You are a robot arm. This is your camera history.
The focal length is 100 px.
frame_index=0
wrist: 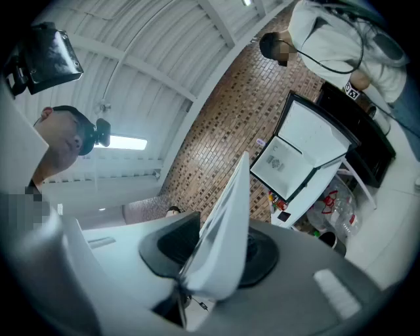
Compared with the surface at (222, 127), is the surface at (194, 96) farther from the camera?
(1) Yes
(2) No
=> 1
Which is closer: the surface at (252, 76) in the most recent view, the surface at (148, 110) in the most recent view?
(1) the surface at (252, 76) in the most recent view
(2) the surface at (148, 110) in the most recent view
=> 1
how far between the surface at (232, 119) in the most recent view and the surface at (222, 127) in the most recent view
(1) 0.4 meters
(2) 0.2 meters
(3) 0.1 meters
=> 2
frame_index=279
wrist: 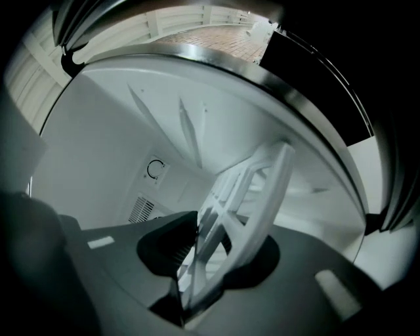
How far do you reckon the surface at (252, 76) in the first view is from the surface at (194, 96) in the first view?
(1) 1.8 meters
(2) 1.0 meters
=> 2
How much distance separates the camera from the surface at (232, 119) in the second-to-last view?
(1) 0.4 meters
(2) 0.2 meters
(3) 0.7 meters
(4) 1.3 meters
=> 4
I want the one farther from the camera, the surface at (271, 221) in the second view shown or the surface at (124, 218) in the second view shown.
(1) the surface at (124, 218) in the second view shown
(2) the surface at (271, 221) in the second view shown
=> 1
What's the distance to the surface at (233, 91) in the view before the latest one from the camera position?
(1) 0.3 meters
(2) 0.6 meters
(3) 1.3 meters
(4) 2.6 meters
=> 3
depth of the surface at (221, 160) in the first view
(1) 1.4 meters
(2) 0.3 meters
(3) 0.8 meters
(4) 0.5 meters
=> 1
